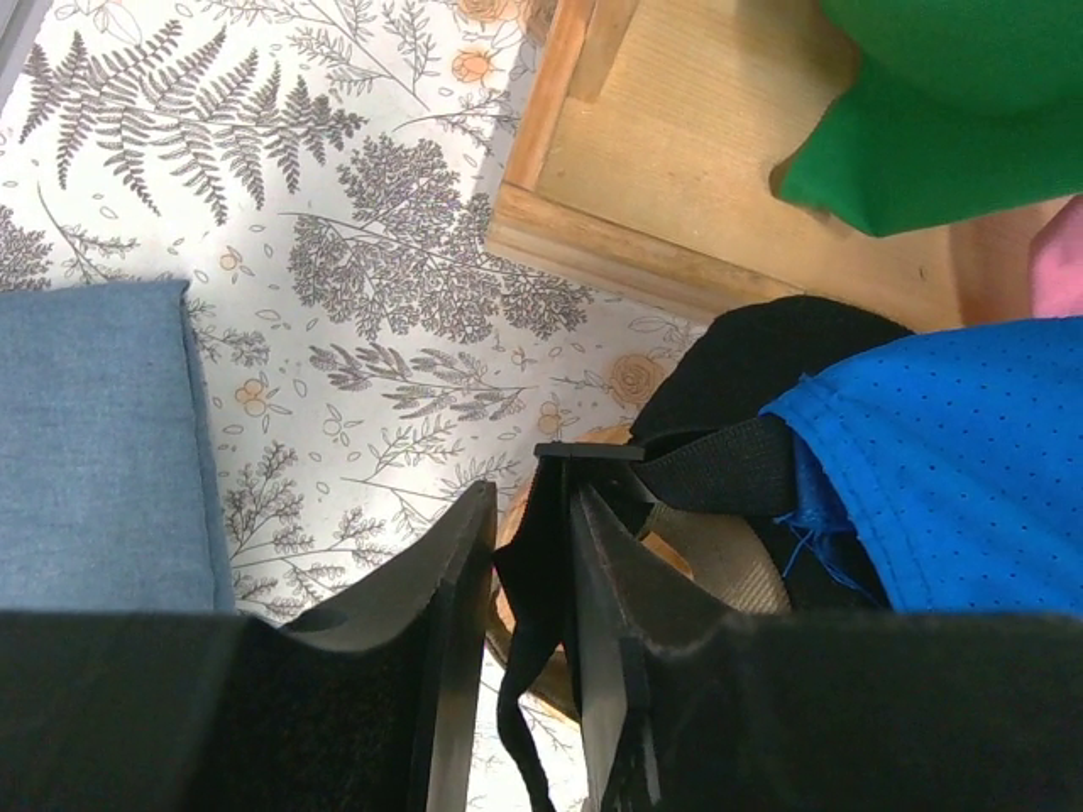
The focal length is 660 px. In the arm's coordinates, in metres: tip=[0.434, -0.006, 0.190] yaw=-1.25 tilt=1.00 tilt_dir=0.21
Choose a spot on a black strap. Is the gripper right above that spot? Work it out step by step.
Black strap: pixel (703, 469)
Going straight down, the gripper lands at: (529, 496)
Offset right in the image ≈ 0.026 m
Offset up in the image ≈ 0.005 m
Image right, in the arm's axes = (cos(yaw), sin(yaw)) = (cos(-1.25), sin(-1.25)) = (0.315, -0.949)
Image up, in the arm's axes = (-sin(yaw), cos(yaw)) = (0.949, 0.315)
Move = offset right × image right + offset up × image up = 0.026 × (0.315, -0.949) + 0.005 × (0.949, 0.315) = (0.013, -0.023) m
New position = tip + move = (0.434, -0.006) + (0.013, -0.023) = (0.447, -0.029) m
Length of the move = √(0.013² + (-0.023)²) = 0.026 m
Lined up (within 0.02 m)? 0.026 ≥ 0.02, so no
